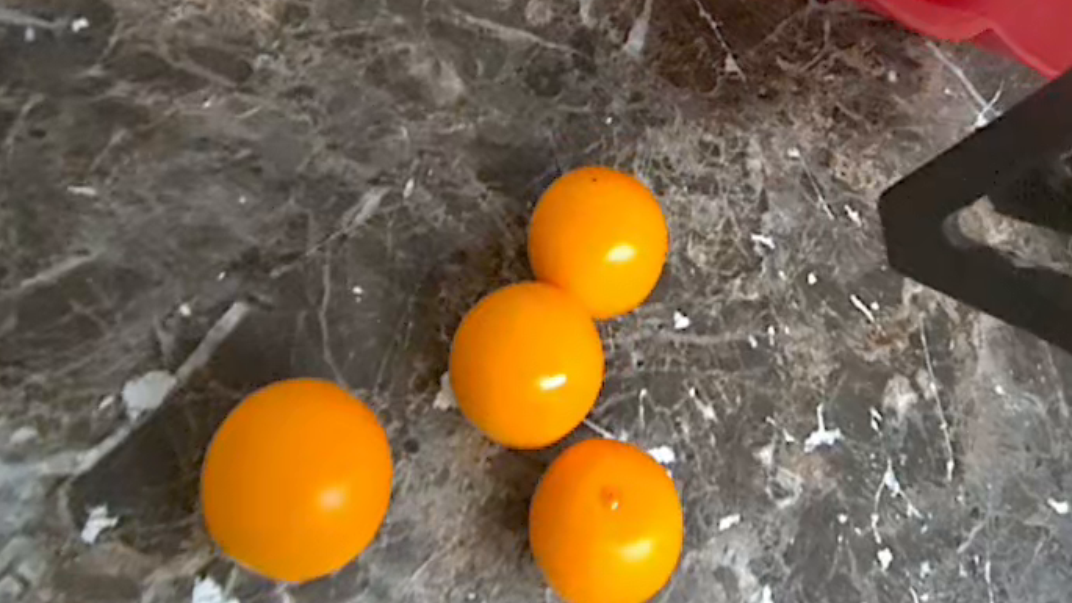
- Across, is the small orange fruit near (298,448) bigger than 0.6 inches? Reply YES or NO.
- YES
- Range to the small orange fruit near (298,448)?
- 7 inches
